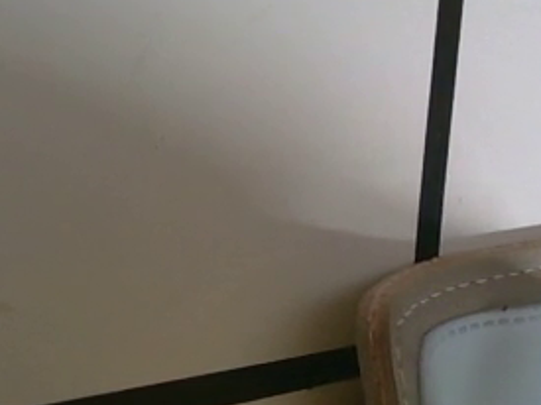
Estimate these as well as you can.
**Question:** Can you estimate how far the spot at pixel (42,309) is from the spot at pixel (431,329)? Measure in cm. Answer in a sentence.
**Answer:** In the real scene, the spot at pixel (431,329) and the spot at pixel (42,309) are separated by 4.3 centimetres, point to point.

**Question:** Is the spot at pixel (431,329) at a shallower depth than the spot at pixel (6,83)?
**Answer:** no

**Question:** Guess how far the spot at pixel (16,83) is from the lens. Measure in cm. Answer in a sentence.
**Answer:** Seen from the camera, the spot at pixel (16,83) lies at a depth of 6.6 centimetres.

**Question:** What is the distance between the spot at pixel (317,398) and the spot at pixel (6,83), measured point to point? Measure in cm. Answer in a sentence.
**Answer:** A straight line from the spot at pixel (317,398) to the spot at pixel (6,83) would be 4.7 centimetres long.

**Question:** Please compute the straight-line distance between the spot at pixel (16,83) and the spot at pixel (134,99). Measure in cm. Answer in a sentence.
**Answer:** The actual distance between the spot at pixel (16,83) and the spot at pixel (134,99) is close to 1.0 centimetres.

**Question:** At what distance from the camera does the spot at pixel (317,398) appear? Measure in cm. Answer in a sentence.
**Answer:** Along the camera's viewing axis, the spot at pixel (317,398) is 8.8 centimetres out.

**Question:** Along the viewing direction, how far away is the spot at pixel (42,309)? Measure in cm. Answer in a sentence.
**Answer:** In camera coordinates, the spot at pixel (42,309) has a depth of 7.1 centimetres.

